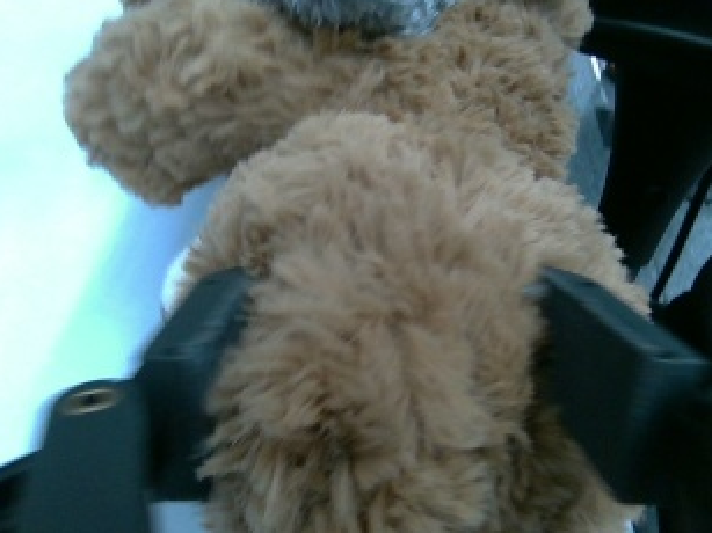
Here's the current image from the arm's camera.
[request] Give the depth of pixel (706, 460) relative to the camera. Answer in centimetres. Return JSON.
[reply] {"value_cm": 6}
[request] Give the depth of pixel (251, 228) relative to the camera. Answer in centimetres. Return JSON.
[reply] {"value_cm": 9}
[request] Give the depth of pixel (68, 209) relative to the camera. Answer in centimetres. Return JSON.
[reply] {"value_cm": 24}
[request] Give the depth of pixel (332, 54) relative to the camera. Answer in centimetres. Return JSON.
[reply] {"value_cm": 15}
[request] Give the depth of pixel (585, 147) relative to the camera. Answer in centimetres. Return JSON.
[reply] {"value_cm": 128}
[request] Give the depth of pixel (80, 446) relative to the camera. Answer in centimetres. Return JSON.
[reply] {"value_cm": 5}
